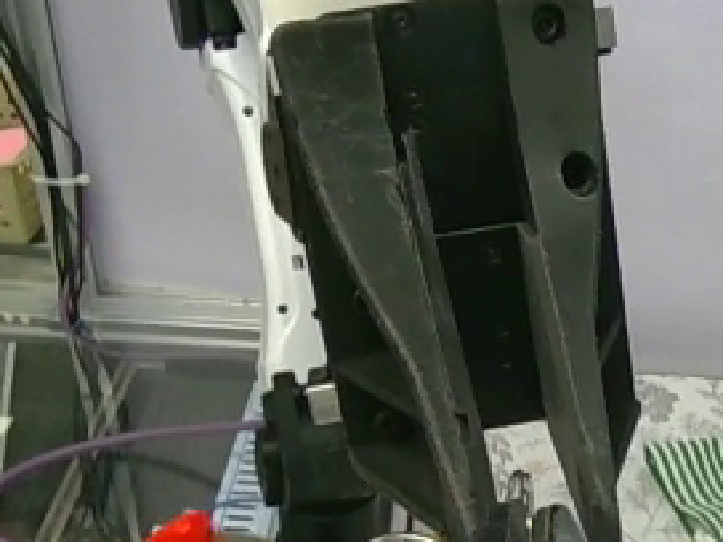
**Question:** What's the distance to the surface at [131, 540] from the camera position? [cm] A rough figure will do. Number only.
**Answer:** 69

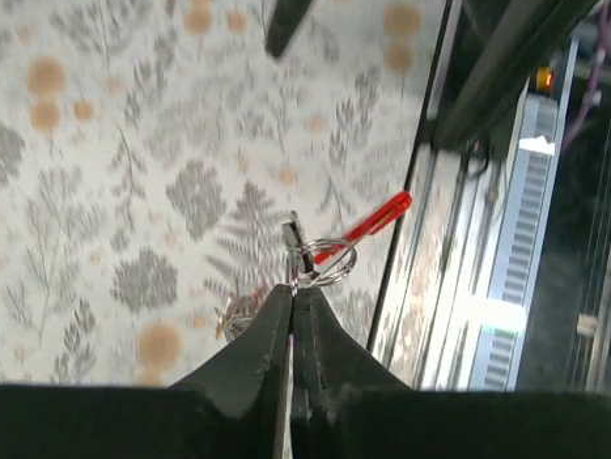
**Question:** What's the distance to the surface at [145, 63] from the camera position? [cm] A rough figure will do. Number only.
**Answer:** 50

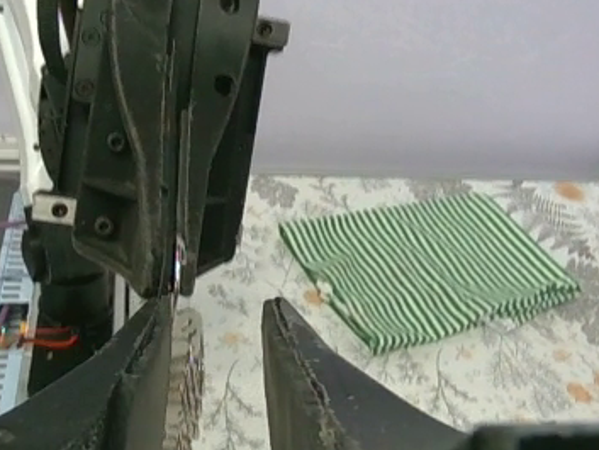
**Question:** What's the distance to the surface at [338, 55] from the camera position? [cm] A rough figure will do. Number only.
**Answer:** 83

